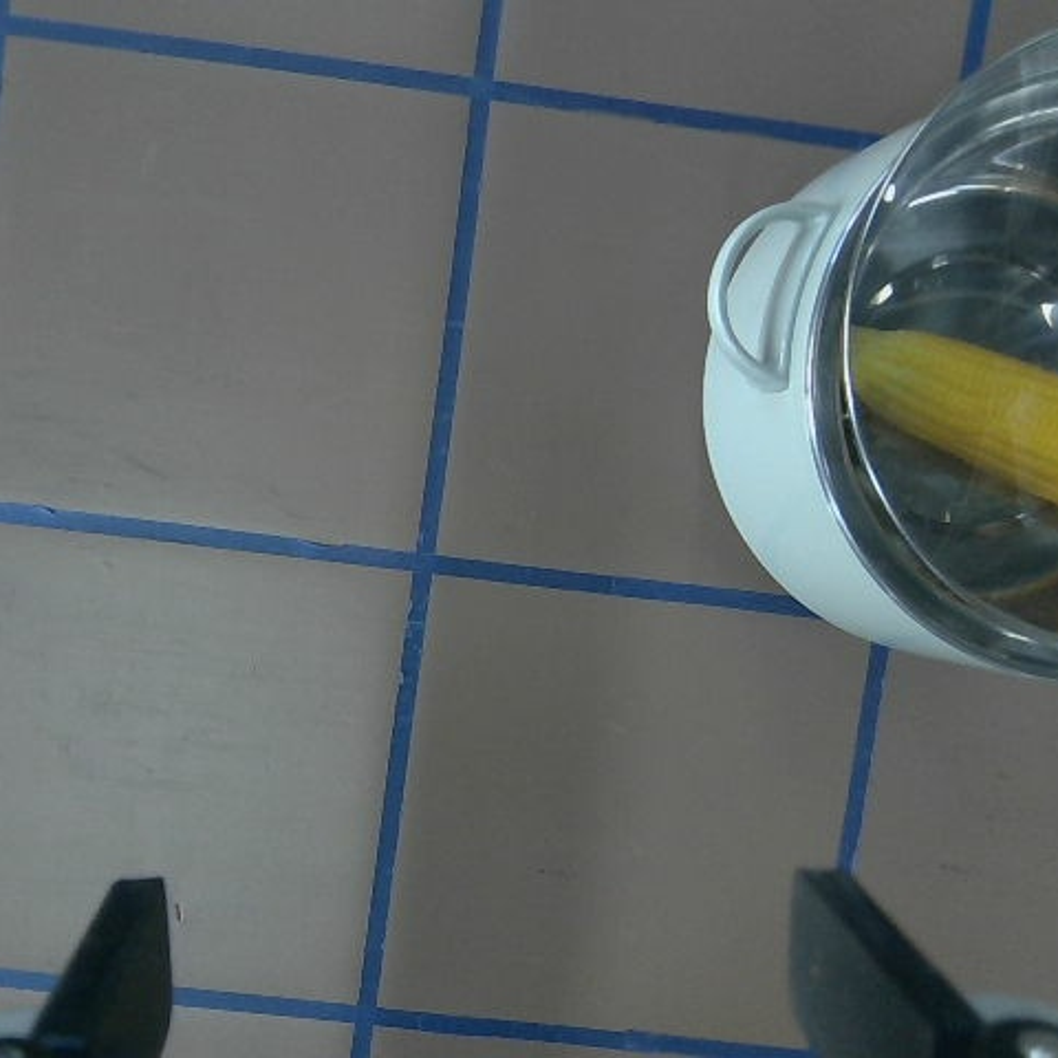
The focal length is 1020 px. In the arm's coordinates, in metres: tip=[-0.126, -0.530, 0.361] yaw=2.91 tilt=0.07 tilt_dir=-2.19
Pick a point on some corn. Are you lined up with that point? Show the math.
Corn: at (990, 408)
Going straight down, the gripper lands at: (399, 614)
Gap right in the picture ≈ 0.250 m
Gap up in the picture ≈ 0.095 m
Picture right, in the arm's axes = (cos(yaw), sin(yaw)) = (cos(2.91), sin(2.91)) = (-0.973, 0.230)
Picture up, in the arm's axes = (-sin(yaw), cos(yaw)) = (-0.230, -0.973)
Move = gap right * picture right + gap up * picture up = 0.250 * (-0.973, 0.230) + 0.095 * (-0.230, -0.973) = (-0.265, -0.035) m
New position = tip + move = (-0.126, -0.530) + (-0.265, -0.035) = (-0.391, -0.565) m
Length of the move = sqrt((-0.265)^2 + (-0.035)^2) = 0.267 m
Lined up (within 0.02 m)? 0.267 >= 0.02, so no
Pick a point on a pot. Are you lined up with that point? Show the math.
Pot: at (907, 527)
Going straight down, the gripper lands at: (399, 614)
Gap right in the picture ≈ 0.193 m
Gap up in the picture ≈ 0.047 m
Picture right, in the arm's axes = (cos(yaw), sin(yaw)) = (cos(2.91), sin(2.91)) = (-0.973, 0.230)
Picture up, in the arm's axes = (-sin(yaw), cos(yaw)) = (-0.230, -0.973)
Move = gap right * picture right + gap up * picture up = 0.193 * (-0.973, 0.230) + 0.047 * (-0.230, -0.973) = (-0.199, -0.001) m
New position = tip + move = (-0.126, -0.530) + (-0.199, -0.001) = (-0.325, -0.531) m
Length of the move = sqrt((-0.199)^2 + (-0.001)^2) = 0.199 m
Lined up (within 0.02 m)? 0.199 >= 0.02, so no
